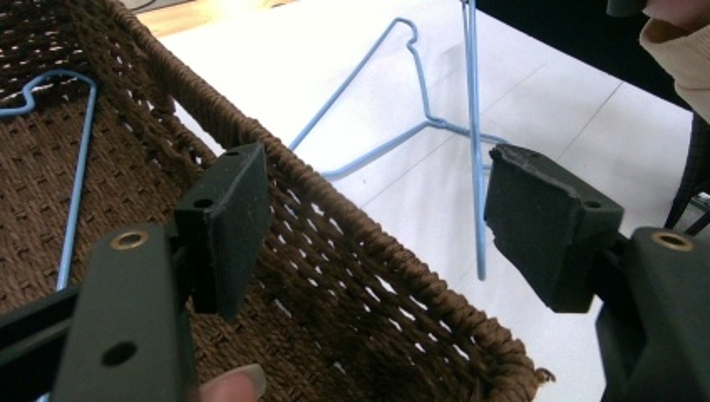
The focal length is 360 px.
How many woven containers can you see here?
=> There is one woven container.
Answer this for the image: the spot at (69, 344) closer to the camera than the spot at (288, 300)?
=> Yes
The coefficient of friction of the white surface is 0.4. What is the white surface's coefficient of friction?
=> 0.4
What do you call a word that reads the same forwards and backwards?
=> A palindrome
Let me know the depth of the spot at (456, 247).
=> 28.1 cm
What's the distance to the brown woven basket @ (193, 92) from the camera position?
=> 18.3 cm
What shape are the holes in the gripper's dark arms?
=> Round
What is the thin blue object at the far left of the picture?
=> A clothes hanger
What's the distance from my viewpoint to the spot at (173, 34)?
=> 43.3 cm
